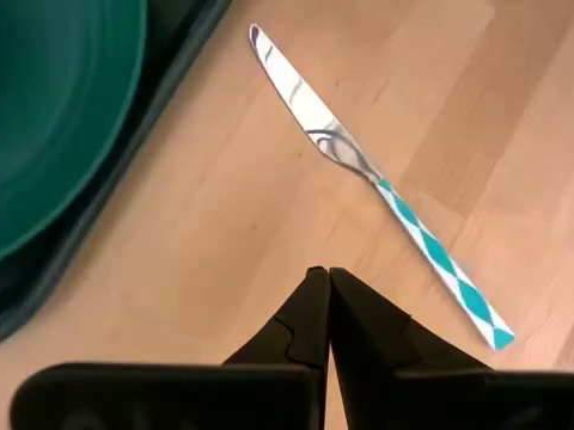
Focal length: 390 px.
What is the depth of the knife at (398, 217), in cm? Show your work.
True size ≈ 23.4 cm
Edges: (250, 42), (506, 345)
Size in the image = √((506 - 250)² + (345 - 42)²) = 397 px
Distance from the camera = focal length · true size / size in the image = 390 · 23.4 / 397 = 23.0 cm
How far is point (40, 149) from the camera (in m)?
0.194
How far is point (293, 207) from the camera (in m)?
0.228
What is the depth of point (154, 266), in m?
0.211
